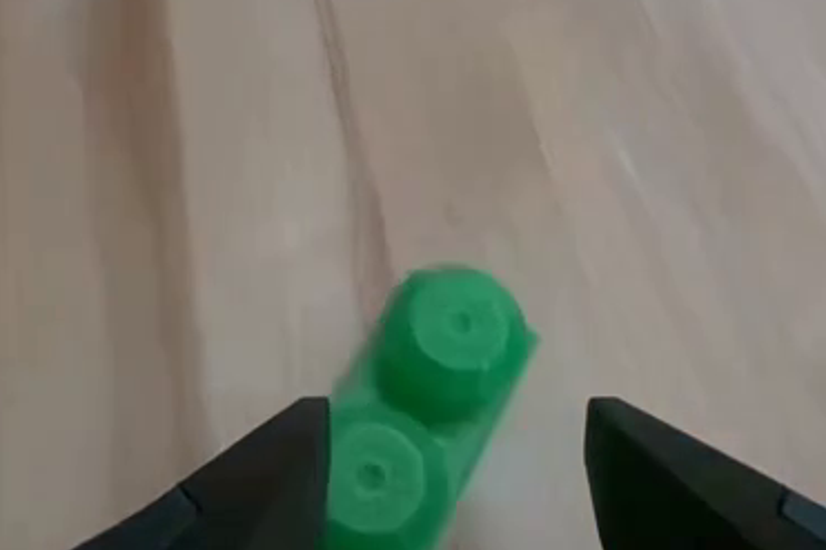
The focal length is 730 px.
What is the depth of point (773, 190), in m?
0.19
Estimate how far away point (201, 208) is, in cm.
18.0
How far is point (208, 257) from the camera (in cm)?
17.4
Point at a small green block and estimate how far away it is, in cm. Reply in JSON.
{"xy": [433, 377], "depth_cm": 12.9}
